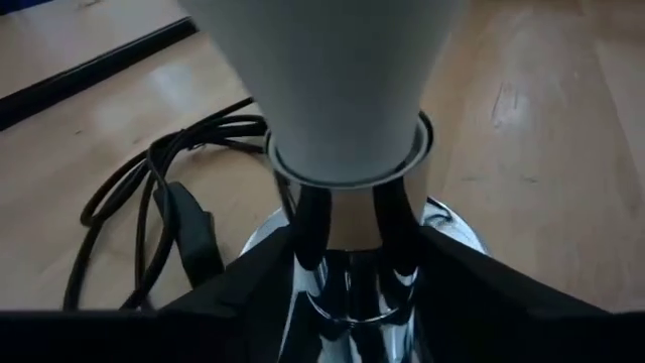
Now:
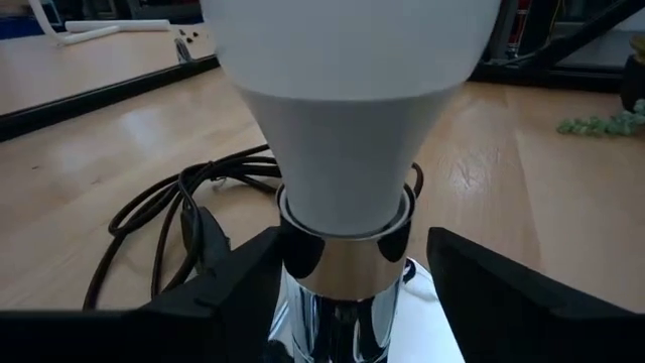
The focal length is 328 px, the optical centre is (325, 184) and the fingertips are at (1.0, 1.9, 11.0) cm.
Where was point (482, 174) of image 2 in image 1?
[552, 99]
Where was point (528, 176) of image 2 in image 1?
[615, 96]
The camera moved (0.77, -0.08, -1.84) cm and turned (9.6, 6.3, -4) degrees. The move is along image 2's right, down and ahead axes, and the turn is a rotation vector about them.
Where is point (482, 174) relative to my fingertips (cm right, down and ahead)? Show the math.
In image 1: (552, 99)
Lens distortion: small, but the parallax is too slight for a reliable depth
Estimated depth ≈ 25.5 cm
Right of the camera = (x - centre x) * depth / focal length = (482 - 325) * 25.5 / 328 = 12.2 cm
Down from the camera = (y - centre y) * depth / focal length = (174 - 184) * 25.5 / 328 = -0.8 cm
Offset = (right, down, depth) - fingertips = (12.2, -0.8, 25.5) - (1.0, 1.9, 11.0) = (11.2, -2.7, 14.5) cm
Is that point where the fingertips would close? no
